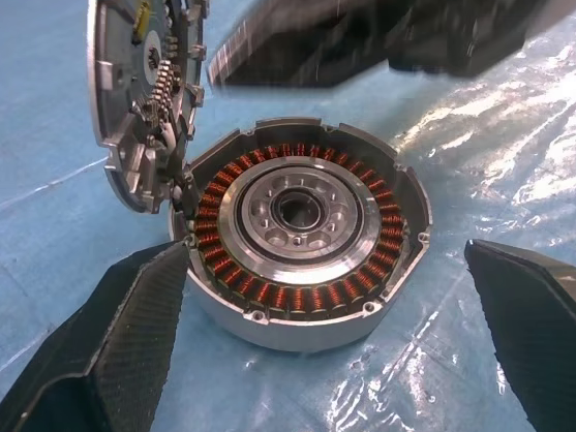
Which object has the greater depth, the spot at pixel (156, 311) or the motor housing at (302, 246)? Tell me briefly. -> The motor housing at (302, 246), by depth.
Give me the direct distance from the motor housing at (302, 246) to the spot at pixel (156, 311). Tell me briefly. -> Straight line: 6.9 cm.
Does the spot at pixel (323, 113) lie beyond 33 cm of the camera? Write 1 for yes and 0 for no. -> 0
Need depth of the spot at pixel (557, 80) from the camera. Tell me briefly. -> Approximately 24.7 cm.
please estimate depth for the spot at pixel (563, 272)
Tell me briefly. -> Somewhere near 7.6 cm.
